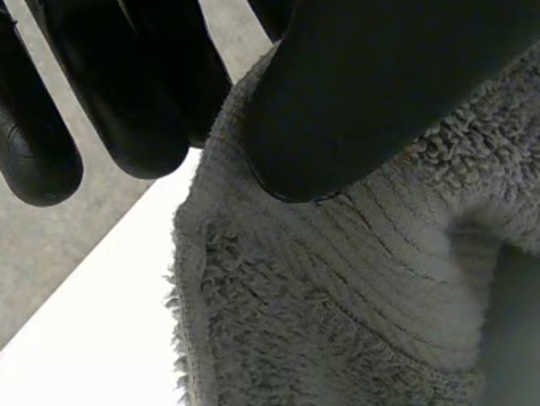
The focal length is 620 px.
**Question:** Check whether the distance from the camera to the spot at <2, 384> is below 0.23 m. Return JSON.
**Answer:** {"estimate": false}

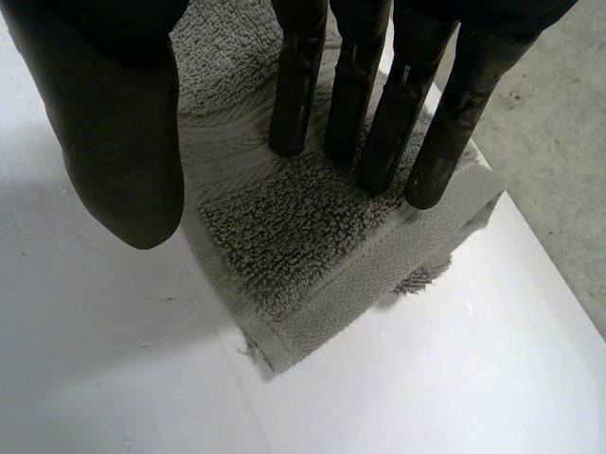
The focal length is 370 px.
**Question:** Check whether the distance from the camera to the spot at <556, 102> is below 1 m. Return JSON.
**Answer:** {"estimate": true}

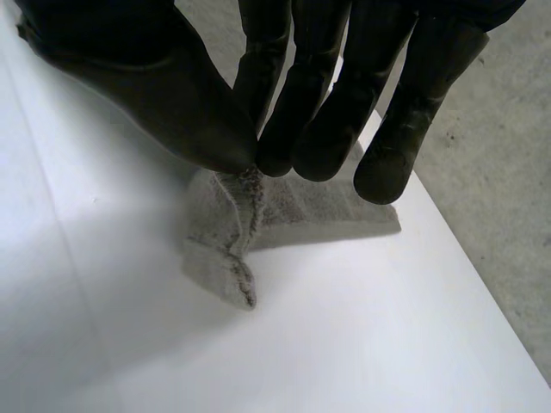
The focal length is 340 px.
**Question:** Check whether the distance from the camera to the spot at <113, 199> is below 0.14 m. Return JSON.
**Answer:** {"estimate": false}

